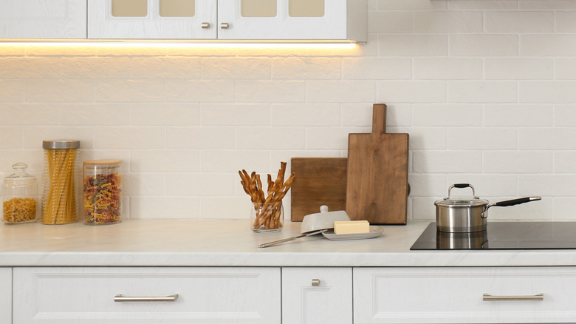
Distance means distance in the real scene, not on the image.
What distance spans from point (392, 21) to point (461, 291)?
1174mm

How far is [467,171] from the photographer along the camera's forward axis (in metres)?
2.38

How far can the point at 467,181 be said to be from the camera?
2.38 m

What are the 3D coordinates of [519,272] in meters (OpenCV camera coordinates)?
(0.73, 0.35, 1.76)

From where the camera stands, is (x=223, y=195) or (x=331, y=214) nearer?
(x=331, y=214)

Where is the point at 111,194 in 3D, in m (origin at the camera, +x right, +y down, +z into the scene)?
(-0.72, 0.13, 2.27)

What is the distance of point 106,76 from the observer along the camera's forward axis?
2408 mm

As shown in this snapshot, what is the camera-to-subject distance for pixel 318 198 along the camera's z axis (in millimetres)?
2373

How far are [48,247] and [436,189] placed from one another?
1.54 metres

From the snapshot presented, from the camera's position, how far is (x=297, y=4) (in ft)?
6.68

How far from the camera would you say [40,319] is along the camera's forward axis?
1773 mm

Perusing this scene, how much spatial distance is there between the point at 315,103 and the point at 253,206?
1.87 ft

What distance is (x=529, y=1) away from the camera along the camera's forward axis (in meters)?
2.35

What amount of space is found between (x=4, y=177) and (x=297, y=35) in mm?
1432

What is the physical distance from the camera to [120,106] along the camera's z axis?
2.42m

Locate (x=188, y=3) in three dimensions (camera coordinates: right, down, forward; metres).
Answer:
(-0.36, -0.58, 2.04)

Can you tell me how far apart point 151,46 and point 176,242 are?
0.92m

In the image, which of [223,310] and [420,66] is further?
[420,66]

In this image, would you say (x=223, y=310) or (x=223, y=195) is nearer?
(x=223, y=310)

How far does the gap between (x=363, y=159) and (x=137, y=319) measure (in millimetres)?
1083

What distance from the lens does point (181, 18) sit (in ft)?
6.70
